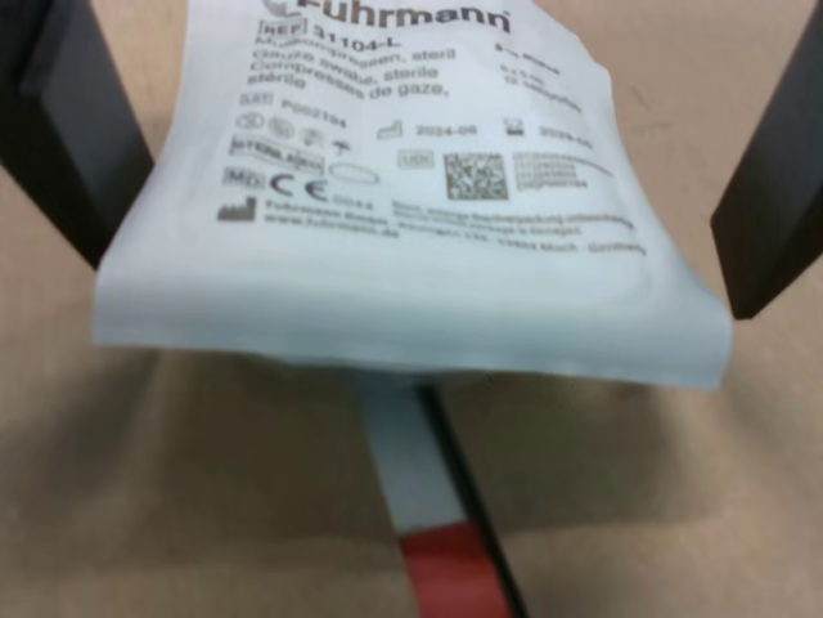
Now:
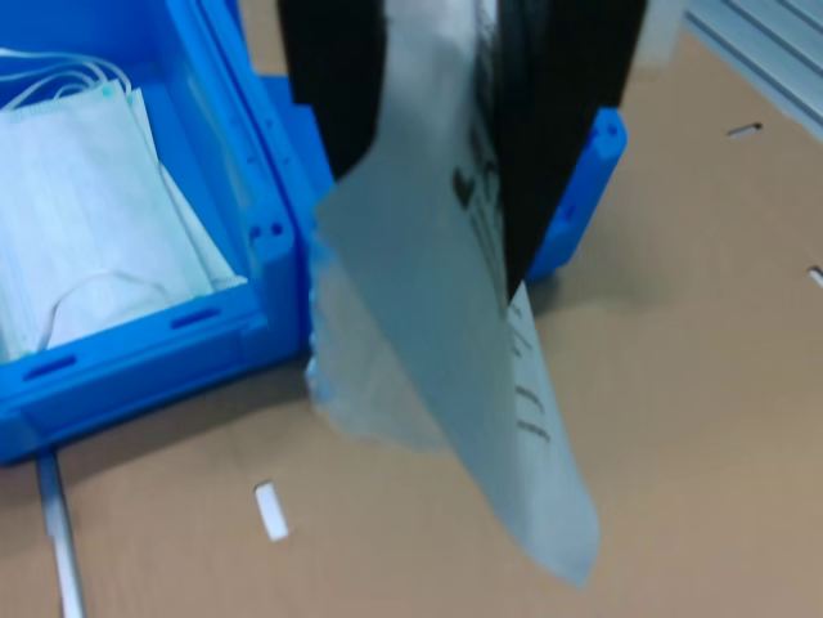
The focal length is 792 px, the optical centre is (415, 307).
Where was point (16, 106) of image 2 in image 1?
out of view
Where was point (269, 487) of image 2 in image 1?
out of view
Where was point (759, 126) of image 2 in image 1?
out of view
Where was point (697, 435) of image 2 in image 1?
out of view
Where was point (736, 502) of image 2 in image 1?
out of view
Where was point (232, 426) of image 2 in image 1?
out of view
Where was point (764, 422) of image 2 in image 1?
out of view
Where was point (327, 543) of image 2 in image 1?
out of view
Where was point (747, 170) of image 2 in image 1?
out of view
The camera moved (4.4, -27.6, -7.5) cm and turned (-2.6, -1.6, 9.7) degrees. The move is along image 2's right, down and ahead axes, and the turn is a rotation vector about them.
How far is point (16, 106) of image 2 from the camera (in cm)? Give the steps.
In image 1: out of view, so can't triangulate
Depth by eye ≈ 47.8 cm
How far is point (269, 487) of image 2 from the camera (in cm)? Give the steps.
In image 1: out of view, so can't triangulate
Depth by eye ≈ 35.9 cm
